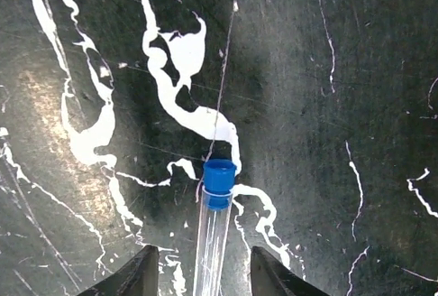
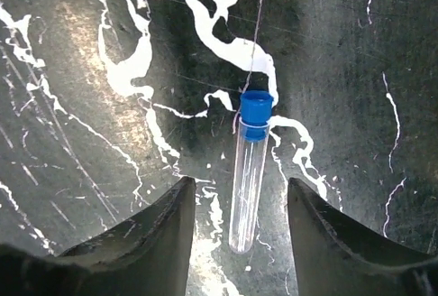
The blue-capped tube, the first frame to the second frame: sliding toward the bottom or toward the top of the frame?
Toward the top.

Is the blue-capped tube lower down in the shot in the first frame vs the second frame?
Yes.

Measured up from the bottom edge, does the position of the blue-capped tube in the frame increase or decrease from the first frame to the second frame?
Increase.

